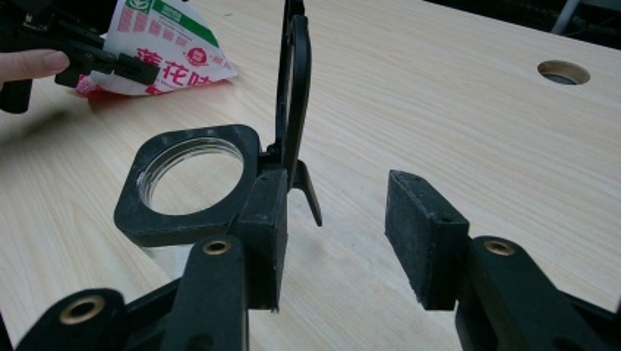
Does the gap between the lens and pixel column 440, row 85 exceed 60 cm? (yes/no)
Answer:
No.
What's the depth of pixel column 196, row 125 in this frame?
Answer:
Roughly 32.6 cm from the viewpoint.
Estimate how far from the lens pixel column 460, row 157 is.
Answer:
I'd estimate 27.5 cm.
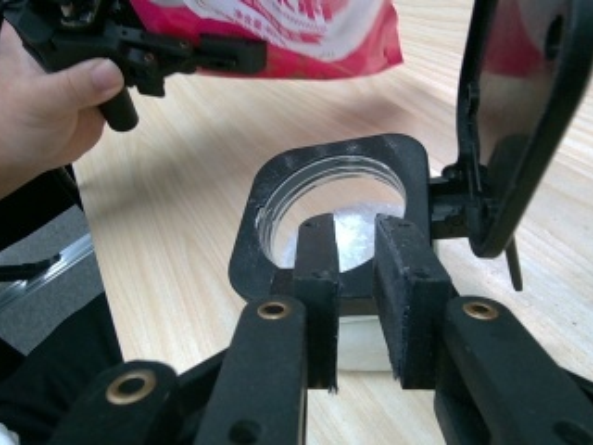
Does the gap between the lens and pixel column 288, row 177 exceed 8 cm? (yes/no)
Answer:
Yes.
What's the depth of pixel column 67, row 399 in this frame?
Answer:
Roughly 32.9 cm from the viewpoint.
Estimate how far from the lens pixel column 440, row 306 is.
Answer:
I'd estimate 7.4 cm.
